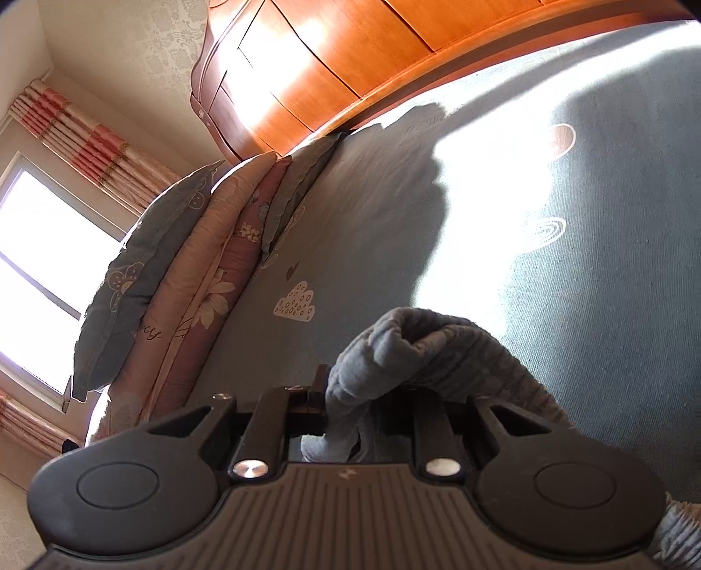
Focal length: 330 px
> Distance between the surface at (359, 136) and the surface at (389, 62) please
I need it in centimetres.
21.8
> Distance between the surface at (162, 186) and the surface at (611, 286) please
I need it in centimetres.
233.6
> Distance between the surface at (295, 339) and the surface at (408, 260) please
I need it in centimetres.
19.4
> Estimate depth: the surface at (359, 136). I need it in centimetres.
75.6
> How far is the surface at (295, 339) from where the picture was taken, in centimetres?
44.0
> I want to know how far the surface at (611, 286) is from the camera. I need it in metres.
0.157
